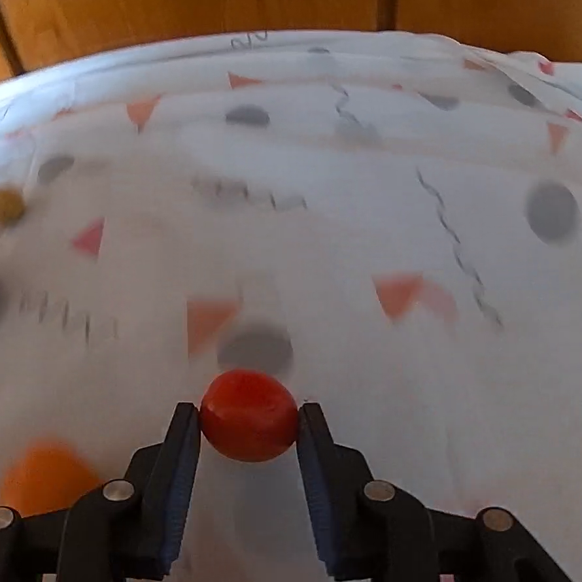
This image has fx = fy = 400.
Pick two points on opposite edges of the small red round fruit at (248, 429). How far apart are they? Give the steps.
True span ≈ 2.8 cm
Edge pixels: (248, 370), (248, 462)
Span in pixels = 462 − 370 = 92 px
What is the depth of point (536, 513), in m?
0.107
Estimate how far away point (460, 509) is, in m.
0.115
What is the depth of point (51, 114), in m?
0.306
